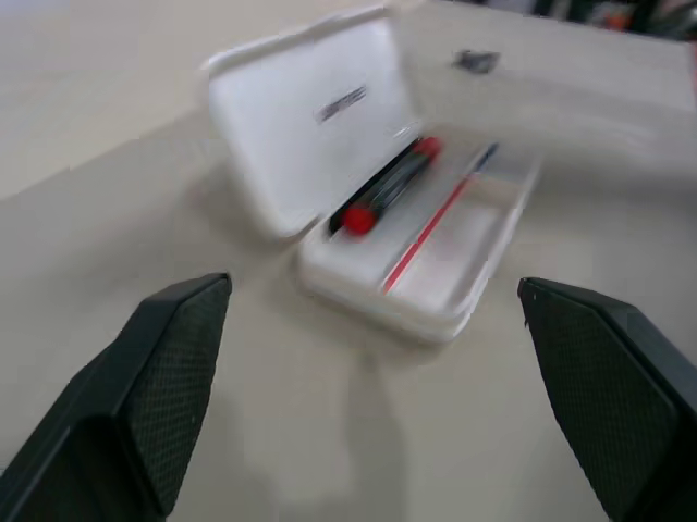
> What's the length of the vector from the surface at (636,481) to the surface at (286,139)? I need it in inches.
About 7.6 in.
> Quick one: depth of the surface at (554,285)? I need it in inches.
It's 3.6 in away.
> Is the surface at (362,301) farther from the camera than the surface at (636,481), or is it the other way around?
That's the surface at (362,301).
> What's the length of the vector from the surface at (554,285) to the surface at (362,301)? I need it in inches.
It comes to 4.3 in.
> The surface at (464,187) is how far from the camera? I need it in inches.
It's 10.8 in away.
